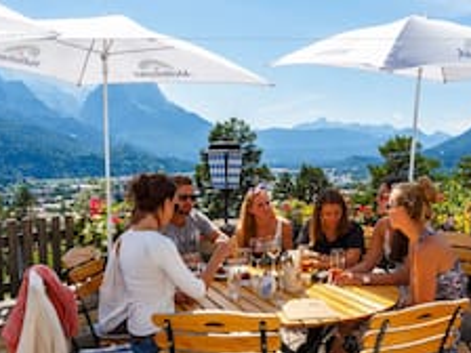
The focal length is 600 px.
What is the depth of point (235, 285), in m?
3.334
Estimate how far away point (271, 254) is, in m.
3.494
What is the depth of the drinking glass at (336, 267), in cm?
359.5
